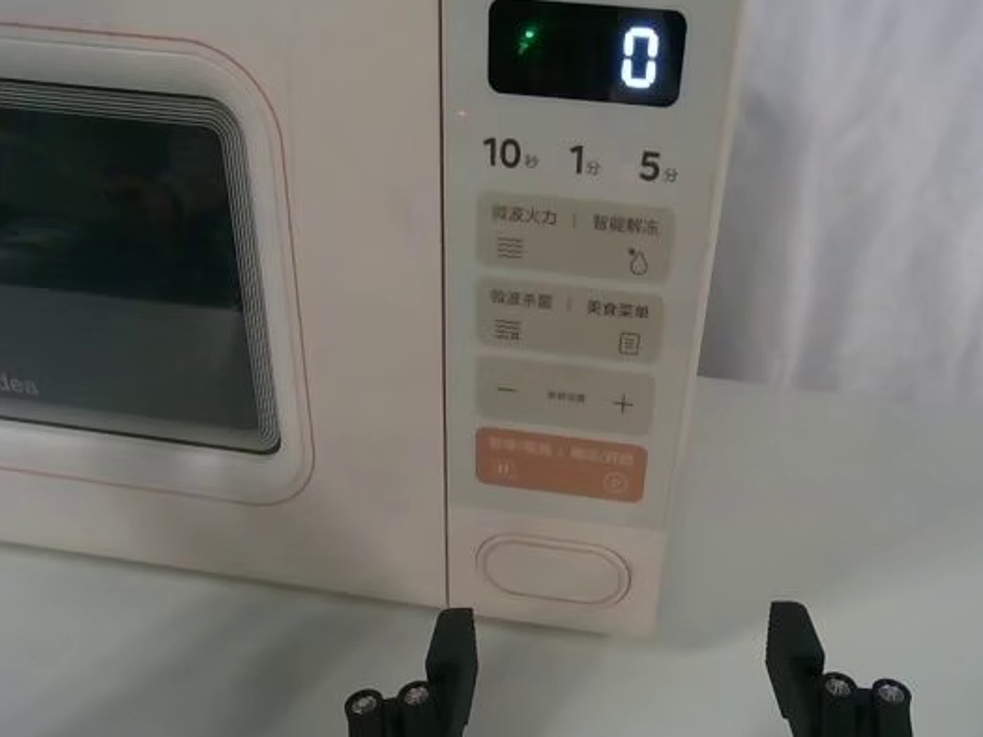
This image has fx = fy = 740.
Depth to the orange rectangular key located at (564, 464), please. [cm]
About 25.1 cm.
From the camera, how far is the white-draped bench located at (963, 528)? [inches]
About 15.4 in.
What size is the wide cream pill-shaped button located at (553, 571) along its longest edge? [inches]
It's 2.3 in long.
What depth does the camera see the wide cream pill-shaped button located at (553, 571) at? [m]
Roughly 0.273 m from the viewpoint.
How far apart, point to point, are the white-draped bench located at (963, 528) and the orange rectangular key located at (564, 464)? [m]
Estimated: 0.256 m.
